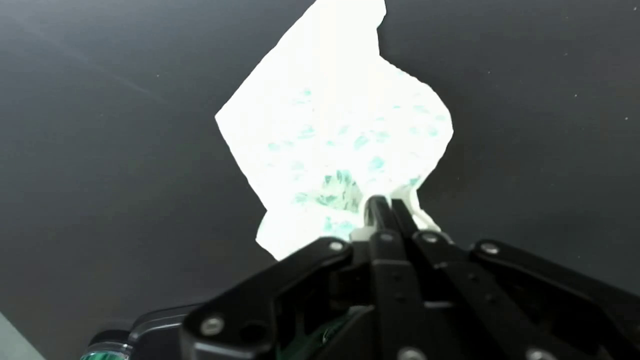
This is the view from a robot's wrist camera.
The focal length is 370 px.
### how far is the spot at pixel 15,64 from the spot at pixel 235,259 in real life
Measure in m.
Around 0.276m, point to point.

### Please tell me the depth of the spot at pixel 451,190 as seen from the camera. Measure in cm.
37.3cm, roughly.

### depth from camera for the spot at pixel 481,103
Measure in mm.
It's roughly 327mm from the lens.

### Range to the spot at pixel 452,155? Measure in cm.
It's 35.3cm away.

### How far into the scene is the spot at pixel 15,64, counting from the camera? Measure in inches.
12.6in or so.

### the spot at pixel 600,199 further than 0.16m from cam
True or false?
true

